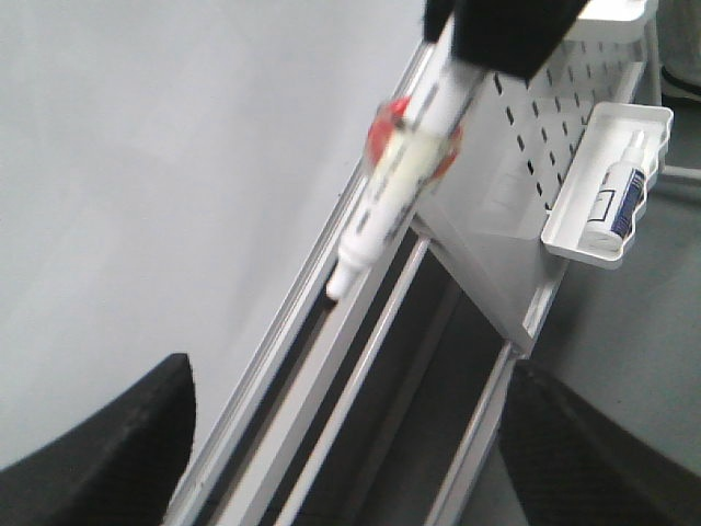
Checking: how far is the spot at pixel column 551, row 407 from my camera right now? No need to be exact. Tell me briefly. Looking through the camera, the spot at pixel column 551, row 407 is about 0.09 m away.
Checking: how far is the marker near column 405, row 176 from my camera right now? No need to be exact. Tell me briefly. Looking through the camera, the marker near column 405, row 176 is about 0.15 m away.
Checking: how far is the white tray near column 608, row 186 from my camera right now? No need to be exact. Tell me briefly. Looking through the camera, the white tray near column 608, row 186 is about 0.60 m away.
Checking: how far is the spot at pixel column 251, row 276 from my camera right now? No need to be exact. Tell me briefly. Looking through the camera, the spot at pixel column 251, row 276 is about 0.27 m away.
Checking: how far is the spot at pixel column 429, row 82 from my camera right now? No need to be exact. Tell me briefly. Looking through the camera, the spot at pixel column 429, row 82 is about 0.13 m away.
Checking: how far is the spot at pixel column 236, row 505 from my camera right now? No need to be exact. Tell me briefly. Looking through the camera, the spot at pixel column 236, row 505 is about 0.31 m away.
